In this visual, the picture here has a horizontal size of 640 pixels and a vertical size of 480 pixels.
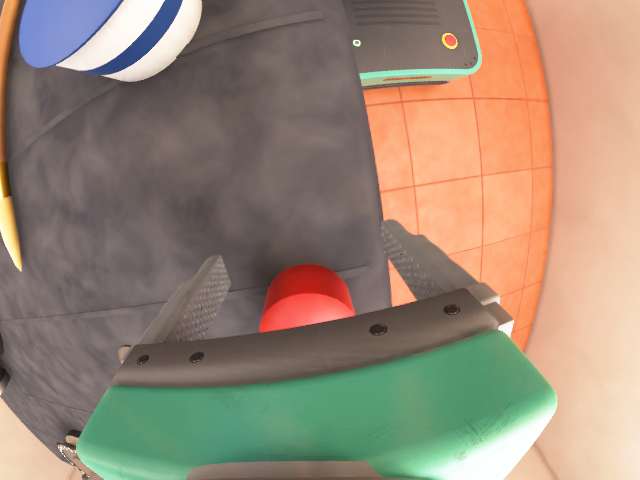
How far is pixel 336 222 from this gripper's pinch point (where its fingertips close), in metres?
0.039

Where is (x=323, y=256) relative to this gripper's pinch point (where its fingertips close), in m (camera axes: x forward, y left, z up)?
(0.029, -0.014, -0.003)

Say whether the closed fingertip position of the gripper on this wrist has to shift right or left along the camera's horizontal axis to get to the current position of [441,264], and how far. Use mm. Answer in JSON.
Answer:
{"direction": "right", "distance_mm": 64}

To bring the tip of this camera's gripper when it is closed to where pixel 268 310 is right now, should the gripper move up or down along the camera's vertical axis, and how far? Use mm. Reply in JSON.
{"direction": "down", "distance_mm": 37}

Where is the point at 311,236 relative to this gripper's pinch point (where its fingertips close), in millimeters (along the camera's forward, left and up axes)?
(23, -5, 12)

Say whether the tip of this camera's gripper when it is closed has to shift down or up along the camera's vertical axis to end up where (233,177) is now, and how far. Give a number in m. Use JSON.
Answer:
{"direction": "up", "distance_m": 0.055}

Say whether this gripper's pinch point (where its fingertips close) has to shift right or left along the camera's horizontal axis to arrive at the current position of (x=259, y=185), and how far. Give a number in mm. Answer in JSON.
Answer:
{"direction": "left", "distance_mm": 32}

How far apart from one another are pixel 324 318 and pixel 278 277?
57 millimetres

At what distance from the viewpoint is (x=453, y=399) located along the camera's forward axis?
4.1 cm

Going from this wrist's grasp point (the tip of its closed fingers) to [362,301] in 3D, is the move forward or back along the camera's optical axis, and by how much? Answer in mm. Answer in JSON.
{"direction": "forward", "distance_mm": 45}

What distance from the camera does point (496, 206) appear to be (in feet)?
3.175

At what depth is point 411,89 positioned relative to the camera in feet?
2.654

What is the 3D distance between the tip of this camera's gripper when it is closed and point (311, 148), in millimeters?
74

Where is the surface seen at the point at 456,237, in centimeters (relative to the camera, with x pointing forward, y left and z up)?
(100.3, -54.2, 1.0)

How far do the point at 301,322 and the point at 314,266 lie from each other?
0.053m

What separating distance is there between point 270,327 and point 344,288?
0.211 ft

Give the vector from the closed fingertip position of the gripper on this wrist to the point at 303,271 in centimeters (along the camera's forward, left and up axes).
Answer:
(1.8, 0.0, -1.4)

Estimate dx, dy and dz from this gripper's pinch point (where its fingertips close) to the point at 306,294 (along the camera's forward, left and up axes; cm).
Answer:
(-1.2, -0.3, -2.5)

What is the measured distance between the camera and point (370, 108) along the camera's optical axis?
82.9cm

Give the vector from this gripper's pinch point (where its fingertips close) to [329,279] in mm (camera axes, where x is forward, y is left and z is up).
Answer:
(14, -19, -19)
